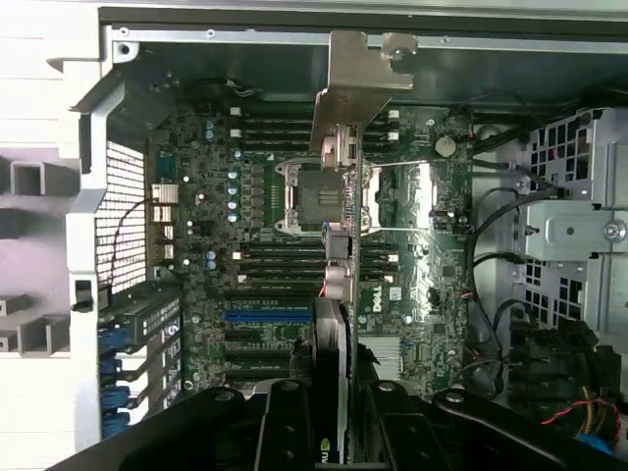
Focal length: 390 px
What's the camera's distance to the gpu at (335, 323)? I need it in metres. That's 0.136 m.
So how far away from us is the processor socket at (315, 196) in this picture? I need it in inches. Close to 14.8 in.
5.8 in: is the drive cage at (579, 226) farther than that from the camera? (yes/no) yes
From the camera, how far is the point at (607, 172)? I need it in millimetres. 306 mm or so.
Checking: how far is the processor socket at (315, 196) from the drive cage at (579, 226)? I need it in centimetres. Close to 22.3 cm.
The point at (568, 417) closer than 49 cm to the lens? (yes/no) yes
